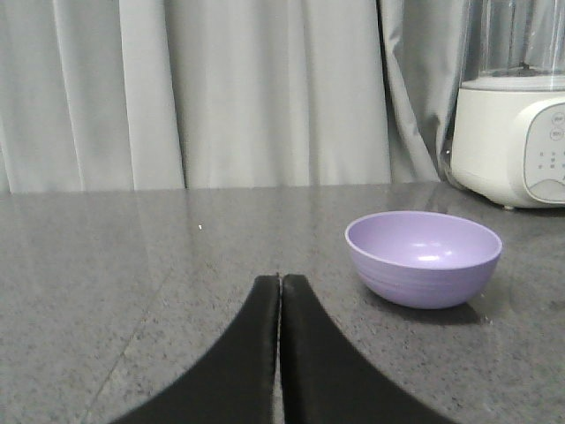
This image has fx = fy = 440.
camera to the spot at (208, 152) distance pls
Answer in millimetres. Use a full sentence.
The distance between the lens and the spot at (208, 152) is 803 millimetres.
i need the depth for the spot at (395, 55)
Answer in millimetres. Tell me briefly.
The spot at (395, 55) is at a depth of 728 millimetres.
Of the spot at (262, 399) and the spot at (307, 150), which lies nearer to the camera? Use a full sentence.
Between the spot at (262, 399) and the spot at (307, 150), the one that comes first in depth is the spot at (262, 399).
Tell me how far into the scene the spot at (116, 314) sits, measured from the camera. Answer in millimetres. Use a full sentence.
The spot at (116, 314) appears at a camera distance of 397 millimetres.
